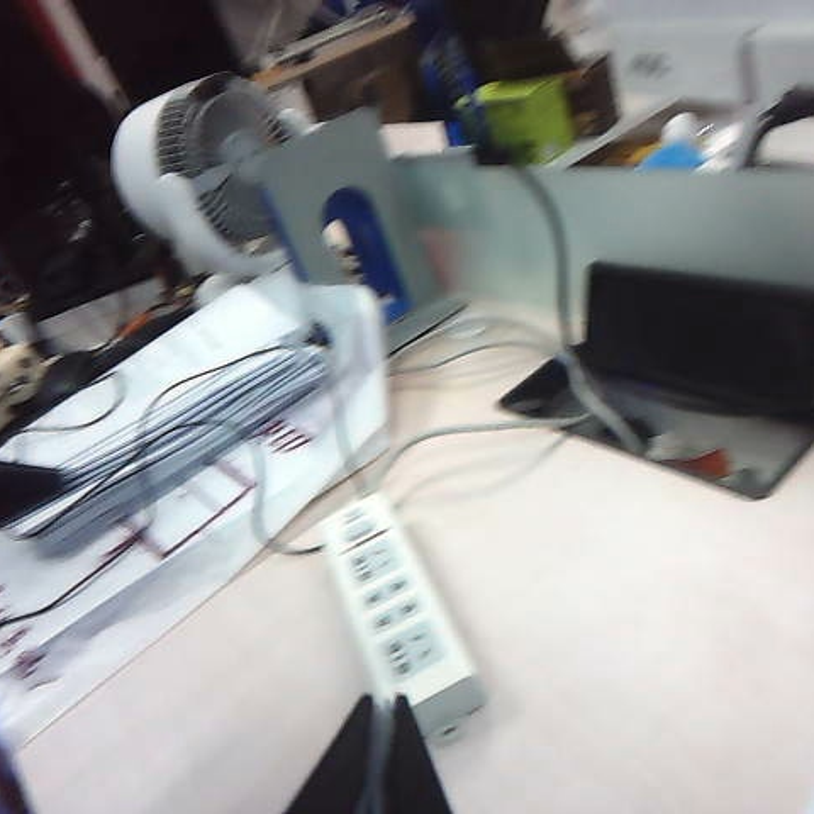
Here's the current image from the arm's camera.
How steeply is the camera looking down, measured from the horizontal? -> 30 deg.
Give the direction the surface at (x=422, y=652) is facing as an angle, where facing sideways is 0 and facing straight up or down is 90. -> 89 deg.
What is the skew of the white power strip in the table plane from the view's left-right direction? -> 72 deg.
